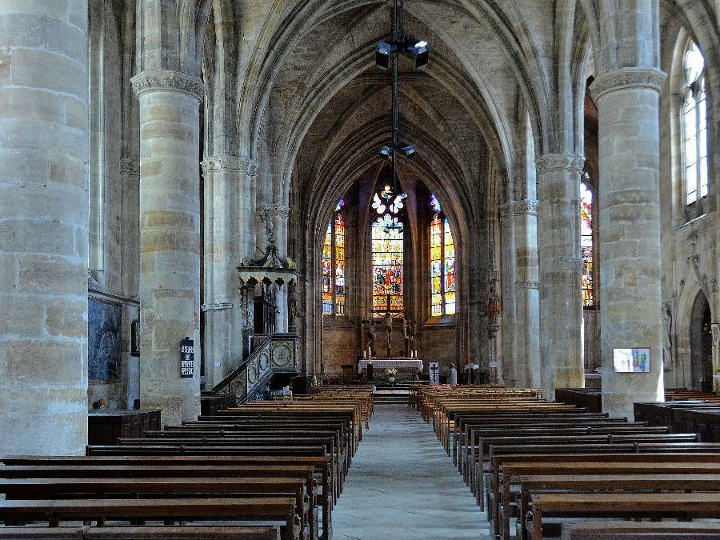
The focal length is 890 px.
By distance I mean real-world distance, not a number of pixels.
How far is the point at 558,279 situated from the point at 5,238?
1789 cm

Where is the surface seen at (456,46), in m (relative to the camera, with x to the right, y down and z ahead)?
(3.29, -7.64, 30.22)

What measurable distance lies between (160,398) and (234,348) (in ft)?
33.0

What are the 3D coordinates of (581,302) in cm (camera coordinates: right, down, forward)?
(612, 88, 2440)

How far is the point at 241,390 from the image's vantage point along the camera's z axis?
23.4 m

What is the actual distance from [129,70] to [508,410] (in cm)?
1334

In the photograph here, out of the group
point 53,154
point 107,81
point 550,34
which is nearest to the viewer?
point 53,154

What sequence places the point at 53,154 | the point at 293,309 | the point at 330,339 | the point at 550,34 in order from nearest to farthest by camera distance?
the point at 53,154 → the point at 550,34 → the point at 293,309 → the point at 330,339

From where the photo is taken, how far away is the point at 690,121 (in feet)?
87.6

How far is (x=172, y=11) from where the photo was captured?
16.4 m

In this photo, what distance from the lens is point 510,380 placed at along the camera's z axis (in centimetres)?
3444

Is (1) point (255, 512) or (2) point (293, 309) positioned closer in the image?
(1) point (255, 512)

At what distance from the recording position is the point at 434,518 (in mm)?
9216

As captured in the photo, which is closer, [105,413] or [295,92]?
[105,413]

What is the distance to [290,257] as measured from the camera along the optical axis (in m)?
43.2

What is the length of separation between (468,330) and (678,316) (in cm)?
2078

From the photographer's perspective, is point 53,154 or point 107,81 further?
point 107,81

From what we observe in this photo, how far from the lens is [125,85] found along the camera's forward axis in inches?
874

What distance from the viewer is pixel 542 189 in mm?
24711

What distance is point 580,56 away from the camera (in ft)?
80.0

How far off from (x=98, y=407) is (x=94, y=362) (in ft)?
3.20

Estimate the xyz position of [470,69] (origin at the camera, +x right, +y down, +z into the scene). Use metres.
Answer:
(3.83, -6.94, 30.61)

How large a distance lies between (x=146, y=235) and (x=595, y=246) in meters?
30.7
